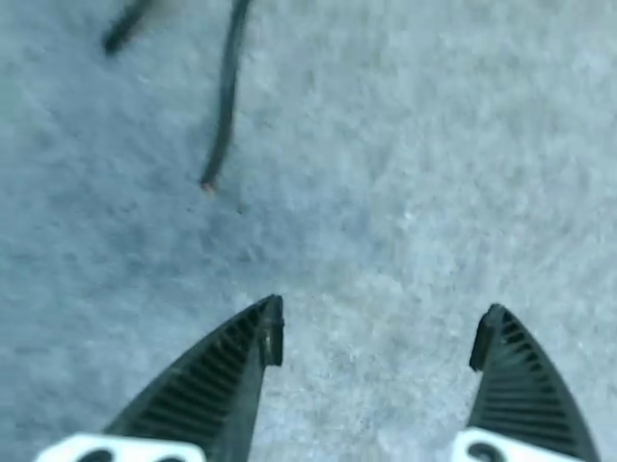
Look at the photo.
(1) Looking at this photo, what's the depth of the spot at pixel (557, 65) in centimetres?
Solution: 19.4
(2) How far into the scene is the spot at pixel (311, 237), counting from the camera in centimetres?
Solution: 17.1
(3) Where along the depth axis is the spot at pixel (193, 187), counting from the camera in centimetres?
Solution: 16.8
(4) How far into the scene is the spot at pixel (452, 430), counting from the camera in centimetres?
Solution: 17.3
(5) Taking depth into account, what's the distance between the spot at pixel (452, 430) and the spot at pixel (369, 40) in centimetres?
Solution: 16.3
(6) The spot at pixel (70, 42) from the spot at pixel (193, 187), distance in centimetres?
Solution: 7.2
